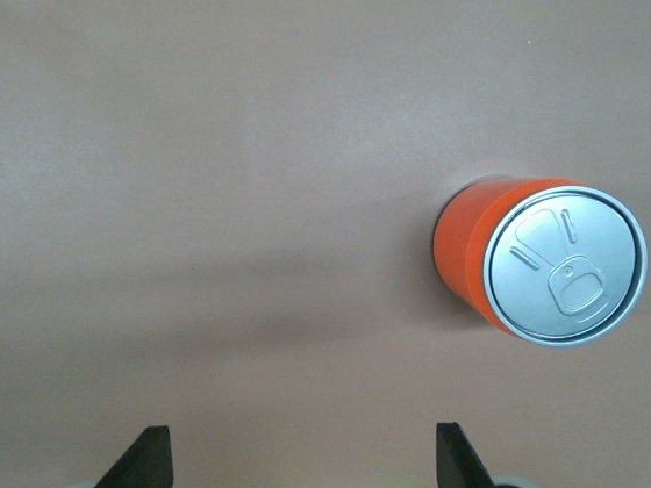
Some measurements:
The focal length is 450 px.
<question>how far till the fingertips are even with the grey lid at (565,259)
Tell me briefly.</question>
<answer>About 28.9 cm, forward only.</answer>
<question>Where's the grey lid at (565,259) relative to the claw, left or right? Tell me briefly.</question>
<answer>Hmm, right.</answer>
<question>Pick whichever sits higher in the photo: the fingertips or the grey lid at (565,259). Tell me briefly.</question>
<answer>In the photo, the grey lid at (565,259) appears higher than the fingertips.</answer>
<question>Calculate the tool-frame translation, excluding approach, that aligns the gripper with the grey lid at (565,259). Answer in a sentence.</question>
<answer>Shift 24.6 cm to the right and 3.3 cm up.</answer>
